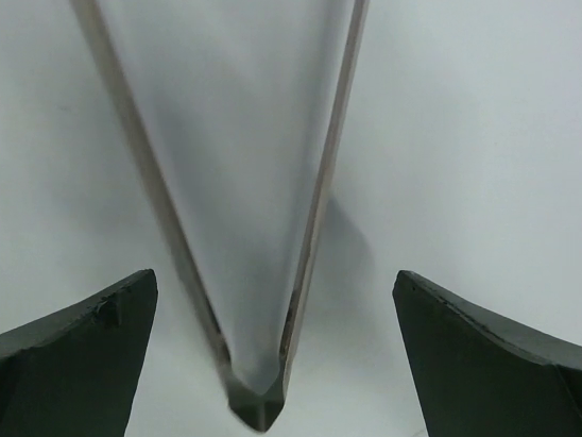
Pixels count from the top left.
(1) Find the distance between the point at 223,134 and the camera. No need to be exact. Reply in plain English.
Solution: Its depth is about 16cm.
(2) Is it more than 8.5cm from the camera to the point at 298,3? Write 1 for yes and 0 for no.
Solution: 1
(3) Depth to the point at 279,372, please. No need to be exact. Reply in plain English.
Solution: About 18cm from the camera.
(4) What is the distance between the camera and the point at 423,4? No need to be exact. Reply in plain English.
Solution: It's 16cm away.
(5) Depth of the point at 547,13 from the viewer? No need to be exact. Reply in plain English.
Solution: Its depth is about 16cm.
(6) I'd like the distance from the camera to the point at 467,156. No need to be exact. Reply in plain English.
Solution: It's about 17cm away.
(7) I need to know if the point at 195,6 is closer than 20cm to the camera. Write 1 for yes and 0 for no.
Solution: 1
(8) Q: distance between the point at 195,6 and the point at 547,13? No need to be exact. Reply in plain English.
Solution: Just about 13cm.
